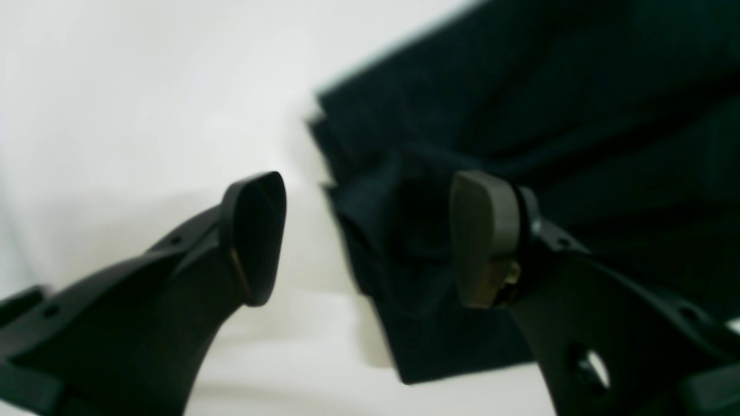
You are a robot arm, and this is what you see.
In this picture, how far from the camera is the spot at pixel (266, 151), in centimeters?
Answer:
Maybe 19.1 centimeters.
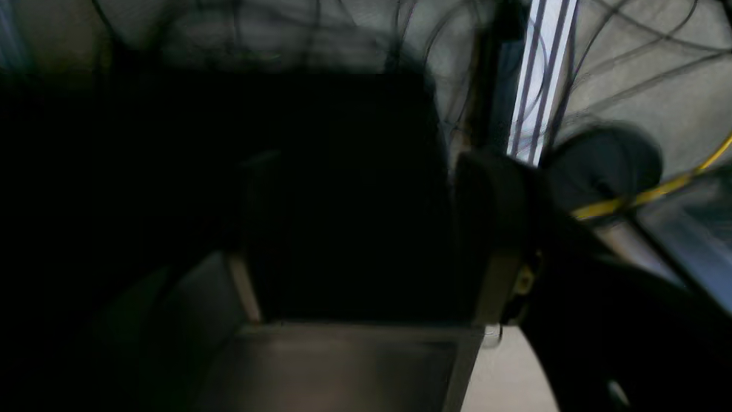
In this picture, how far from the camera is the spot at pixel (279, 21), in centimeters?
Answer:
Maybe 60.6 centimeters.
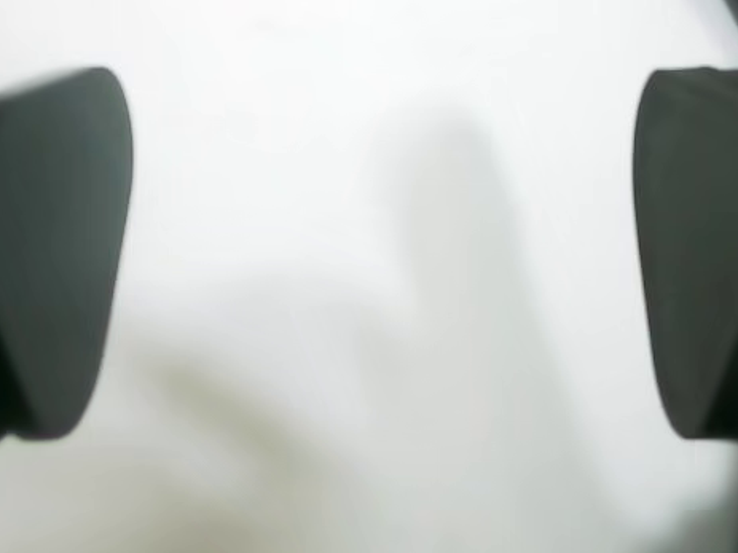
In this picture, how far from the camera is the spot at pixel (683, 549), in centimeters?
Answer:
Maybe 15.5 centimeters.
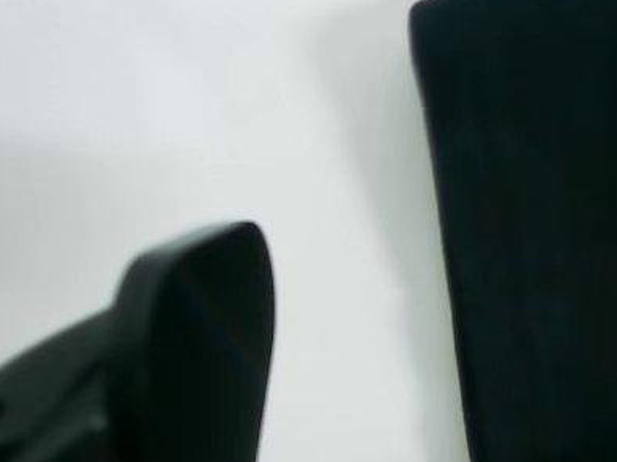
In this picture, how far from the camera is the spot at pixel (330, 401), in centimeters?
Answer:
Maybe 23.6 centimeters.
